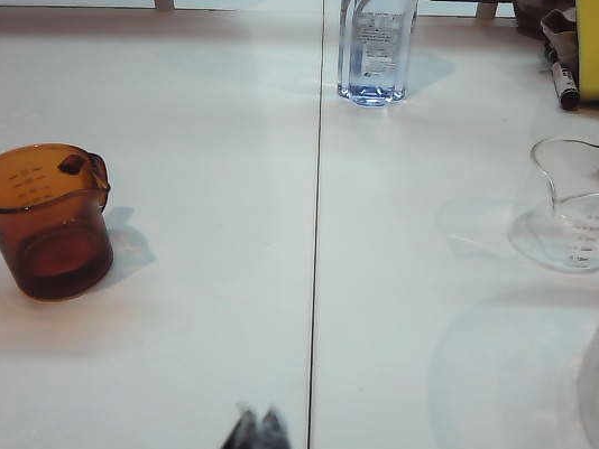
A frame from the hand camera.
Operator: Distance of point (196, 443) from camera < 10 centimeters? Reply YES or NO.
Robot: NO.
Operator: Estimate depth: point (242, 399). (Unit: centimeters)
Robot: 22.4 centimeters.
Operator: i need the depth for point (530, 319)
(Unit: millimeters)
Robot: 259 millimeters.
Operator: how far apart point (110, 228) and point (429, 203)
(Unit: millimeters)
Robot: 203 millimeters.
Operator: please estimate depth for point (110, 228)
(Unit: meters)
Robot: 0.314 meters.
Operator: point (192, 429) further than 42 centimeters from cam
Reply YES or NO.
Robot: NO.
